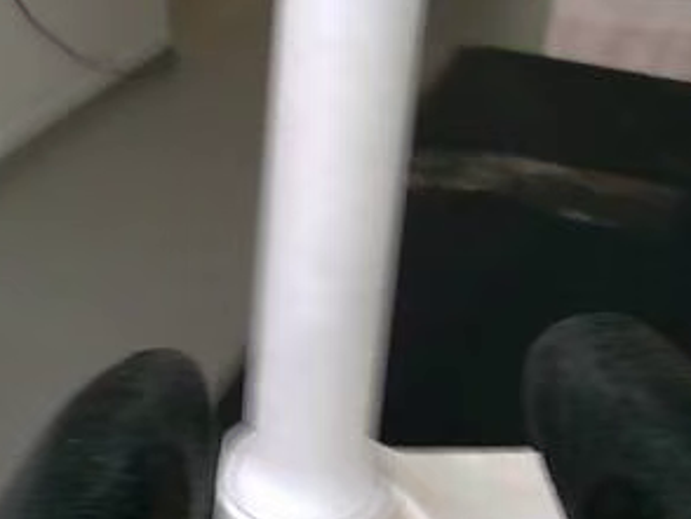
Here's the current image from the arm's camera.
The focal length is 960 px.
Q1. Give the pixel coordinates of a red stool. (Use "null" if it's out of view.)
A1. null

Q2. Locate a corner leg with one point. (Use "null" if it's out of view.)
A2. (341, 59)

